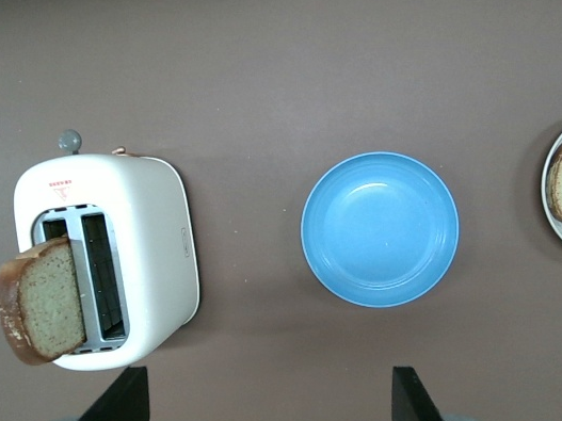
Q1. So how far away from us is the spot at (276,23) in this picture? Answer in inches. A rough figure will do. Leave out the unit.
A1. 21

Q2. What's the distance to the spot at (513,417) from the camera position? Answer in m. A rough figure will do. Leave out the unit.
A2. 0.53

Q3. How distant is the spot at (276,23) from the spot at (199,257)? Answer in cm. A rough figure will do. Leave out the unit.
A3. 32

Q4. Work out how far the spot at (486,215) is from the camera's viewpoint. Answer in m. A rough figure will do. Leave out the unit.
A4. 0.52

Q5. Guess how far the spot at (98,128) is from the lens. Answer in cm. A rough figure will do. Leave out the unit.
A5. 57

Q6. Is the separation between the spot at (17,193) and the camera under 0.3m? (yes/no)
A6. No.

